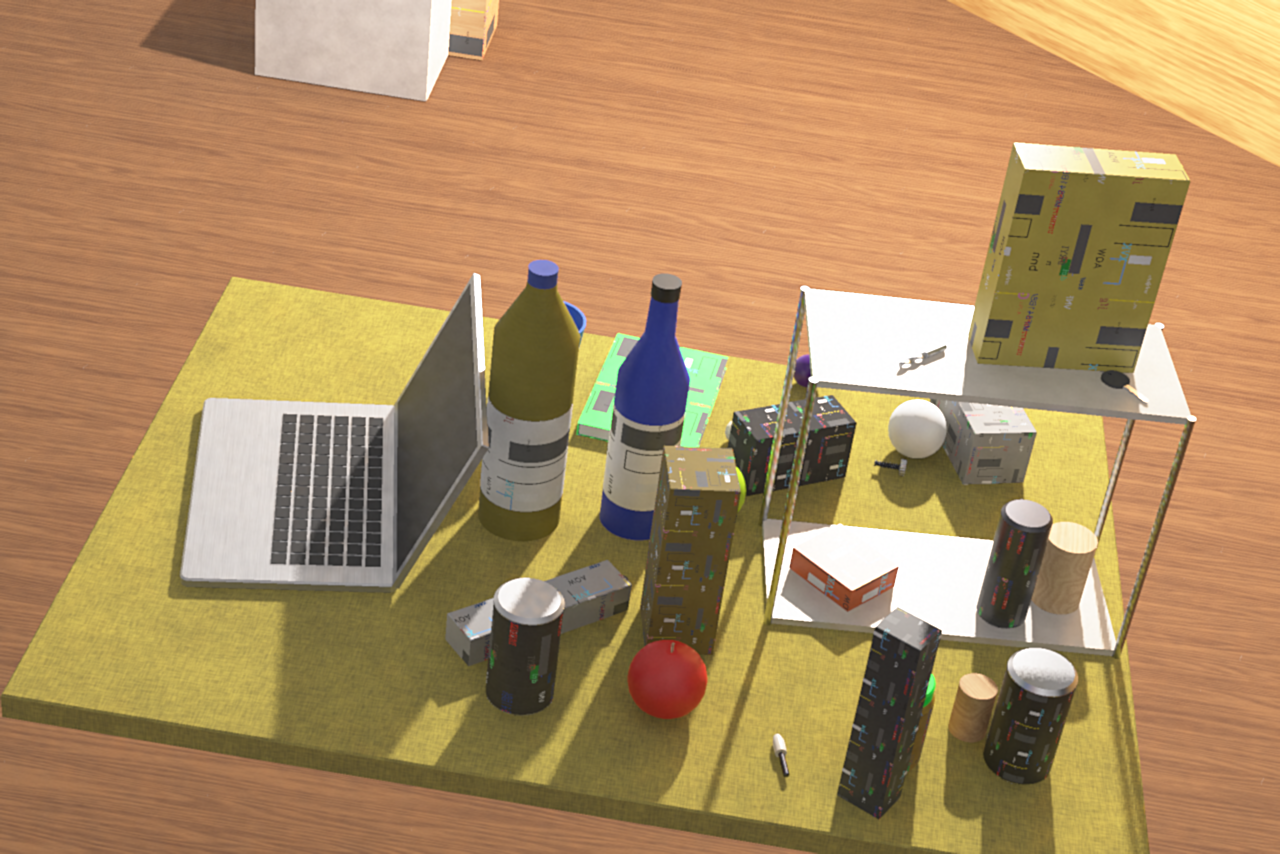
is the laptop at (338, 476) behind the can at (524, 646) depth-wise
Yes.
the camera and the key at (1120, 383) less than 4 metres apart?
Yes.
What depth would a depth sensor at the camera report for pixel (981, 546)?
2.31 metres.
Report the depth value at the box at (987, 441).
2.39 metres.
What's the depth of pixel (92, 515) in this frame?
3.25 metres.
Could you work out the distance between the box at (987, 441) and the key at (1120, 383)?
0.34 metres.
Find the depth of pixel (328, 538).
2.19 metres.
So which is further, pixel (838, 745) or pixel (1214, 320)?
Pixel (1214, 320).
